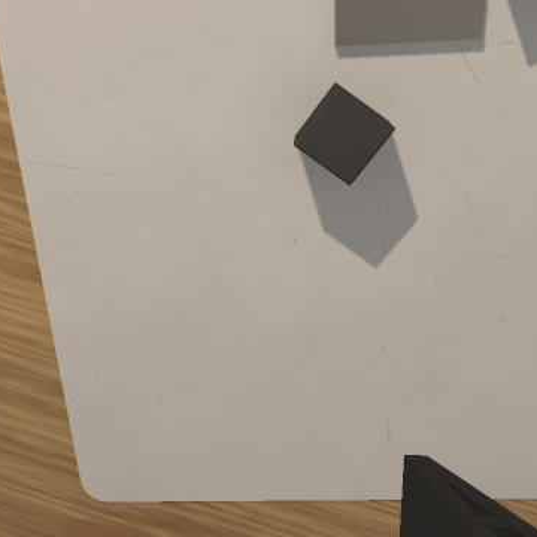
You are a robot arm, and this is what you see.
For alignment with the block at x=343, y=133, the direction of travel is right.
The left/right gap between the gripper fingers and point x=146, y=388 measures 2.0cm to the left.
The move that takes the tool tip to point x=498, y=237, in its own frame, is 17.4cm to the right, 0.1cm up and 28.3cm forward.
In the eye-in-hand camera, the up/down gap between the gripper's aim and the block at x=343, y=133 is 5.7cm up.
